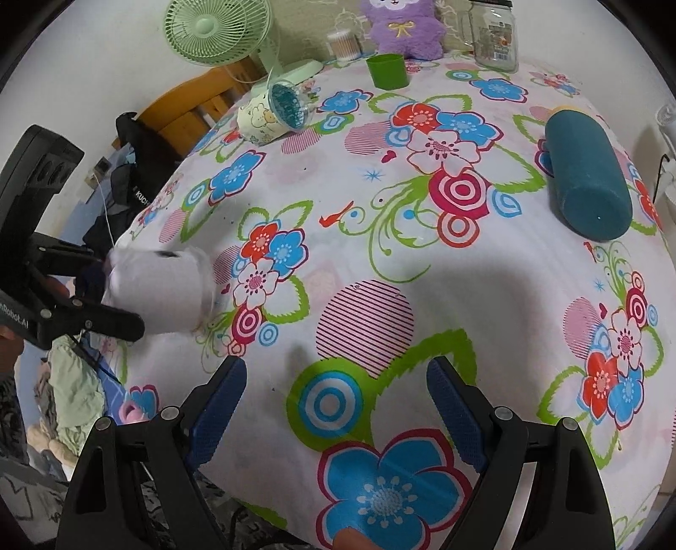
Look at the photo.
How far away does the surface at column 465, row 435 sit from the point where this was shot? About 7.0 cm from the camera.
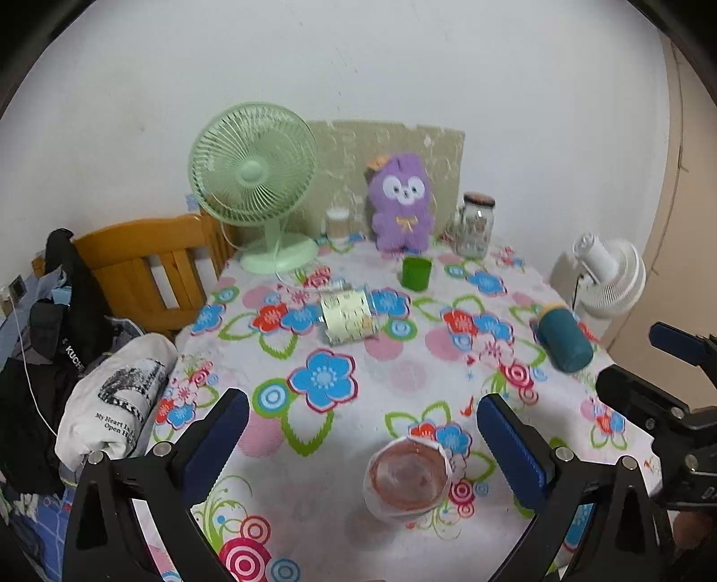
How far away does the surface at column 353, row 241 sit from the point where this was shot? About 63.6 cm from the camera.
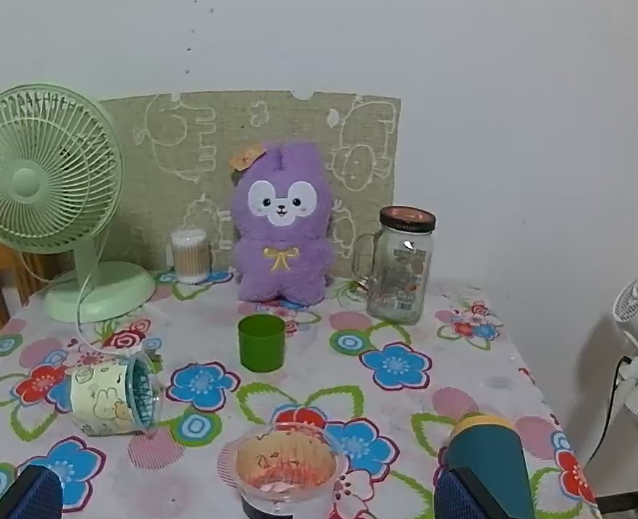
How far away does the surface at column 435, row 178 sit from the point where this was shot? About 66.3 cm from the camera.
